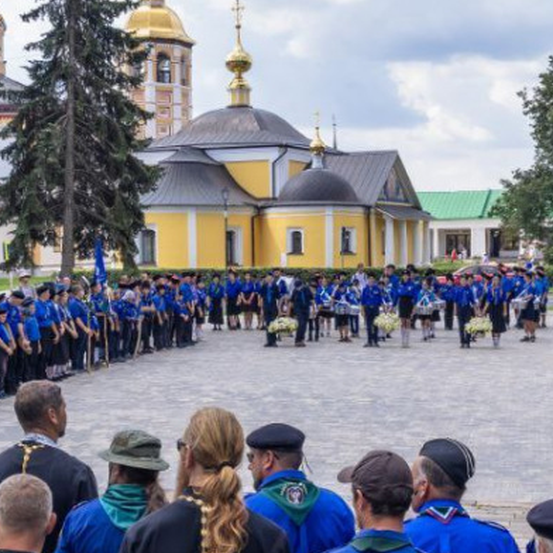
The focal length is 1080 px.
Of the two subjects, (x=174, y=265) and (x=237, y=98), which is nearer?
(x=174, y=265)

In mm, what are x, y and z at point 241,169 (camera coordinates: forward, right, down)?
(65696, -2045, -6355)

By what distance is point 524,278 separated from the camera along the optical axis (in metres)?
28.8

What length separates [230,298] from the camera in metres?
33.9

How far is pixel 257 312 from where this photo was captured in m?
35.7

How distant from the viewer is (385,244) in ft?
210

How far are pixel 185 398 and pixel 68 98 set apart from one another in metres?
19.5

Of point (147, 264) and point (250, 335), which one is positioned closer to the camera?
point (250, 335)

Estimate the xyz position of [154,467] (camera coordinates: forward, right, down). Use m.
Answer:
(4.31, -0.49, 0.76)

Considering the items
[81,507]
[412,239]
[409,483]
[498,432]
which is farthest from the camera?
[412,239]

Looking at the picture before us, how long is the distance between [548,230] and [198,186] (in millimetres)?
20118

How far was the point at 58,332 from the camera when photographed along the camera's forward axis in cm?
2128

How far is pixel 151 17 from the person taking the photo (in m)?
77.7

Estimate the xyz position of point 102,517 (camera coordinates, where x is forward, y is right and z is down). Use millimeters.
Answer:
(4338, -701, 968)

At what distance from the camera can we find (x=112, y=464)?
176 inches

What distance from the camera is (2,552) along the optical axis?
3.60 metres

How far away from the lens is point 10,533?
3.56 meters

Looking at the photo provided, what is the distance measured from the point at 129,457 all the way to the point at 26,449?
1.15 meters

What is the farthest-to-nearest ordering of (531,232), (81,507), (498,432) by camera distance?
(531,232), (498,432), (81,507)

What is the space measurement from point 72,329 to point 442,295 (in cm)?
1334

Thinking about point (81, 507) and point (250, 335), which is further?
point (250, 335)

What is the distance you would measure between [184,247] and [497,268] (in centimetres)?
3324

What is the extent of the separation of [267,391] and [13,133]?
21072 mm
